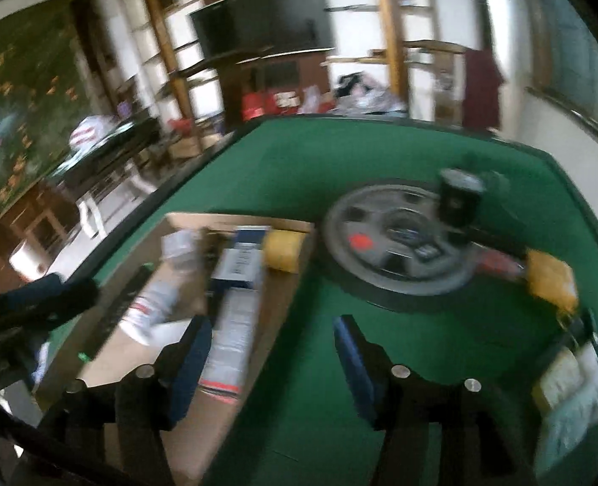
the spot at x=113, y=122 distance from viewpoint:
1.35 meters.
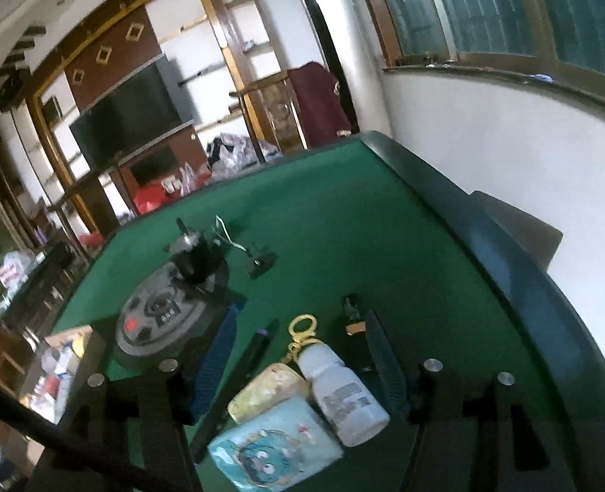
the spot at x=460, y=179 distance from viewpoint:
1.22 meters.
